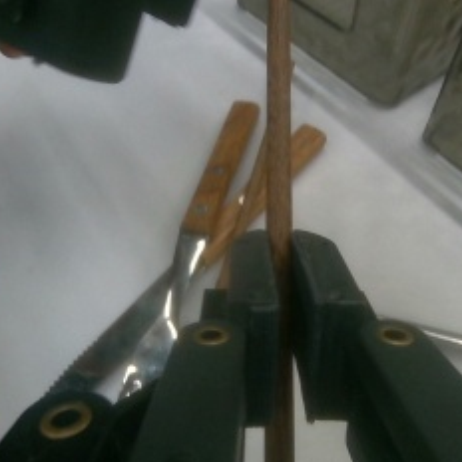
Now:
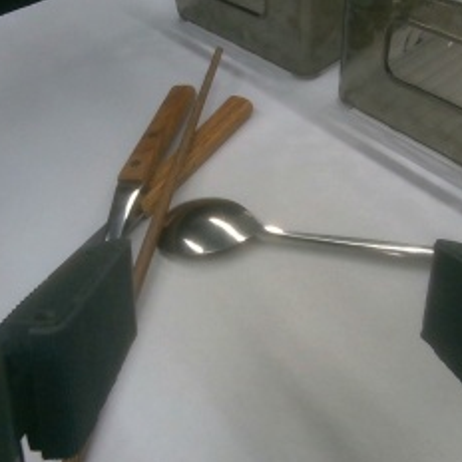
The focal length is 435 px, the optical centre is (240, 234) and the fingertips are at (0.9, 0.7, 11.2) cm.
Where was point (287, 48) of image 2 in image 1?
[368, 69]
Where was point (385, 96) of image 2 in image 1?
out of view
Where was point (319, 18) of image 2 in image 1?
[414, 41]
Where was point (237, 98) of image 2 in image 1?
[310, 128]
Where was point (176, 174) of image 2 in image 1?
[244, 220]
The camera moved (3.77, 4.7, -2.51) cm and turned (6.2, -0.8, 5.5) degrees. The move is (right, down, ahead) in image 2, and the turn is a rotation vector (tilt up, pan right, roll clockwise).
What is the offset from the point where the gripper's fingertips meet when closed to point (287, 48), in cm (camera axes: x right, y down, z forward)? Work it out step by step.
In image 1: (368, 69)
Lens distortion: small
Without the rotation = (368, 69) rotated by (-6.2, 0.8, -5.5) degrees = (356, 109)
Shift in x = 356 - 287 = 69 px
Pixels from centre = 356 - 240 = 116 px
Depth = (focal length × move right - pixels from centre × move ahead) / shift = (435 × 3.77 - 116 × (-2.51)) / 69 = (1639.95 - (-291.16)) / 69 = 1931.11 / 69 = 28.0 cm
Right of the camera = (x - centre x) × depth / focal length = (287 - 240) × 28.0 / 435 = 3.0 cm
Down from the camera = (y - centre y) × depth / focal length = (48 - 234) × 28.0 / 435 = -12.0 cm
From the fingertips = (right, down, depth) - fingertips = (3.0, -12.0, 28.0) - (0.9, 0.7, 11.2) = (2.1, -12.7, 16.8) cm
If I closed now, would that point be between the fingertips? no
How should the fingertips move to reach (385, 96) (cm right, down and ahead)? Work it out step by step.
In image 1: out of view, so can't triangulate
Estimated depth ≈ 23.0 cm
Right of the camera = (x - centre x) × depth / focal length = (385 - 240) × 23.0 / 435 = 7.7 cm
Down from the camera = (y - centre y) × depth / focal length = (96 - 234) × 23.0 / 435 = -7.3 cm
From the fingertips = (right, down, depth) - fingertips = (7.7, -7.3, 23.0) - (0.9, 0.7, 11.2) = (6.8, -8.0, 11.8) cm
If I closed now, would that point be between the fingertips? no
